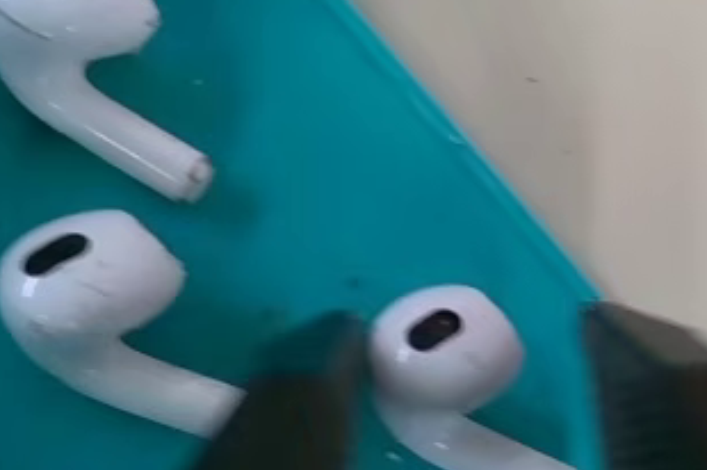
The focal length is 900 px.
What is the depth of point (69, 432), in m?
0.105
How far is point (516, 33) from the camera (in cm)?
13.6
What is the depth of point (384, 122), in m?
0.125
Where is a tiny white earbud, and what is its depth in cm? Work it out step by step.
Pixel: (90, 277)
Edge pixels: (68, 384), (182, 270)
Span in the image = sqrt((182 - 68)^2 + (384 - 270)^2) = 161 px
Real span: about 1.8 cm
Distance = focal length * real span / span in the image = 900 * 1.8 / 161 = 10.1 cm
